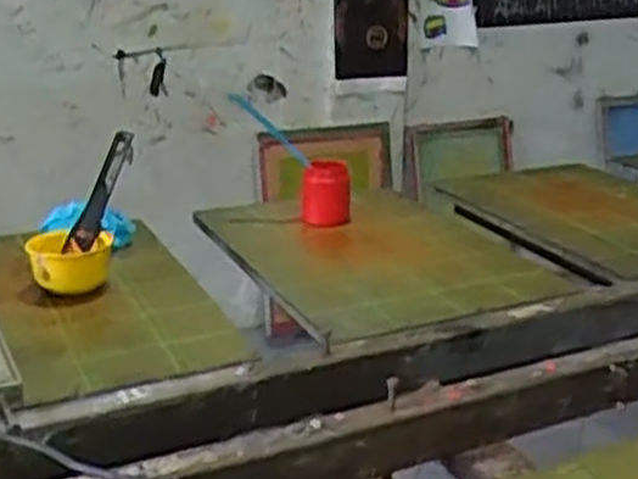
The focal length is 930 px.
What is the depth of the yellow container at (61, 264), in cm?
128.3
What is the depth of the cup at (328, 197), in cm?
155.0
